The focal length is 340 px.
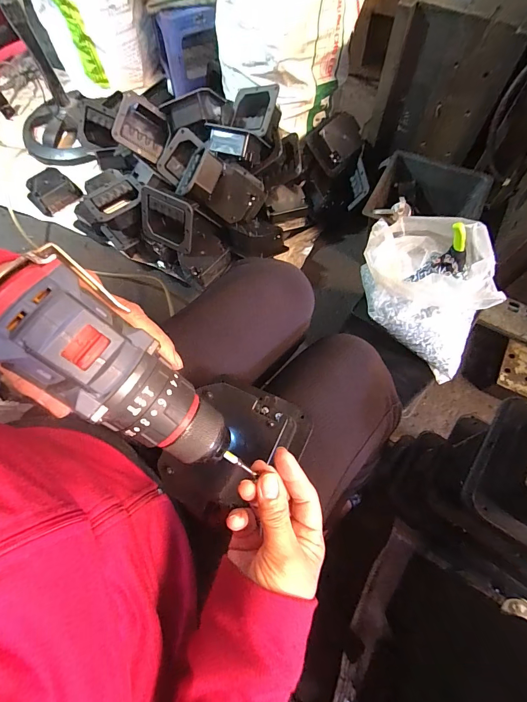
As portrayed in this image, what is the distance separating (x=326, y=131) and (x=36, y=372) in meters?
1.07

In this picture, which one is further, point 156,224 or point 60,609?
point 156,224

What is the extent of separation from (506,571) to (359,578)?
0.27 metres

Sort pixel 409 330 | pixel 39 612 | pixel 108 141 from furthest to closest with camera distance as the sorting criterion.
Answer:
pixel 108 141
pixel 409 330
pixel 39 612

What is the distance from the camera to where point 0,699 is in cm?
14.2

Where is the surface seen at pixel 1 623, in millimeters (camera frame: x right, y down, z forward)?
(-121, 126, 158)

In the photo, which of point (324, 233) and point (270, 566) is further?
point (324, 233)

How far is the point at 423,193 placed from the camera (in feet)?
3.01

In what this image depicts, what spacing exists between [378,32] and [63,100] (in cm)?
115.3

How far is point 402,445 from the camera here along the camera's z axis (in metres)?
0.75

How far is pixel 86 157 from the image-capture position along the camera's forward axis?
1.21 metres

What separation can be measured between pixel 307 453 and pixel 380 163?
3.405 ft

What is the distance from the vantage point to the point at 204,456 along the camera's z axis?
0.709 ft

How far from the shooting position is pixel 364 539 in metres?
0.71

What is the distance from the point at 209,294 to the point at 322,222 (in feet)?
2.44

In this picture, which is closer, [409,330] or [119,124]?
[409,330]

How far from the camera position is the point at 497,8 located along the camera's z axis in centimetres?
71.7

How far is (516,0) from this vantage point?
732 millimetres

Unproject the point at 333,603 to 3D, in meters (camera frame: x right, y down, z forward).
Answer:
(0.141, 0.511, 0.690)

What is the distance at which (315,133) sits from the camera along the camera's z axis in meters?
1.00

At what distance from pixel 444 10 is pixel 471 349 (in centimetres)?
75.7

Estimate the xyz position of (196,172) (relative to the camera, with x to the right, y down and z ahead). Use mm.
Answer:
(-164, -437, 835)

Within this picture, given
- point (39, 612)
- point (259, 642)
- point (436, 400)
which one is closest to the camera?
point (39, 612)
